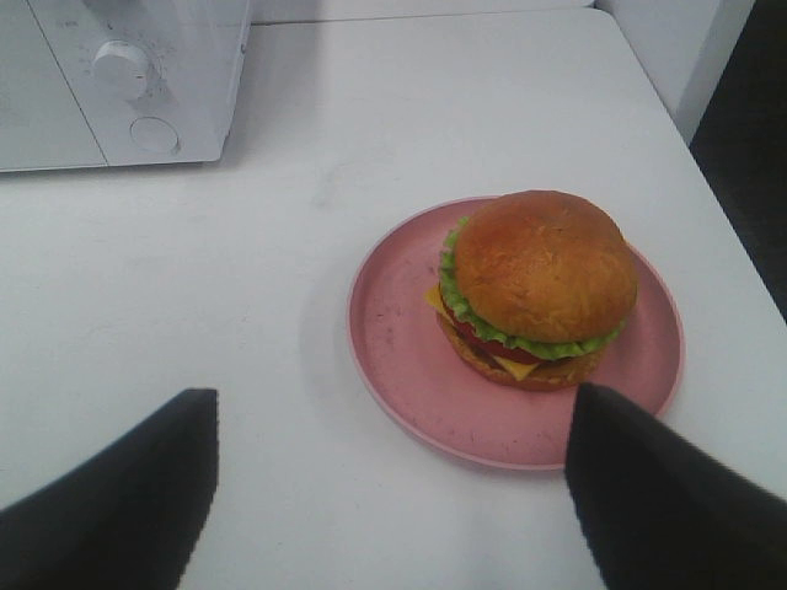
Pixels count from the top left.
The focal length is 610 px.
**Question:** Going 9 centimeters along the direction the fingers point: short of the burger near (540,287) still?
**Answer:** yes

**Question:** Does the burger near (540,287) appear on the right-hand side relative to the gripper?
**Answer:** yes

